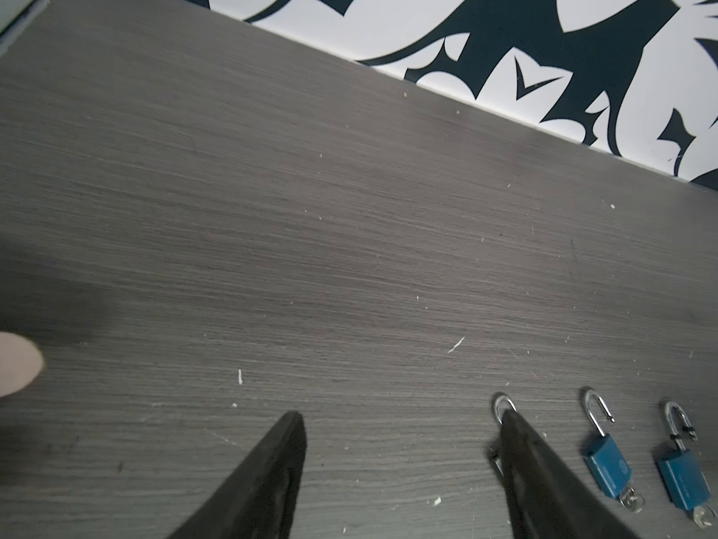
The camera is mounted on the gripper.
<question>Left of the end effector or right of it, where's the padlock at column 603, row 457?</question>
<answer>right</answer>
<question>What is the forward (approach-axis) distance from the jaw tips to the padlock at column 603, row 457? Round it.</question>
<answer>11 cm</answer>
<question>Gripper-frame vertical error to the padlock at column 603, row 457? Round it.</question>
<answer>20 cm down</answer>
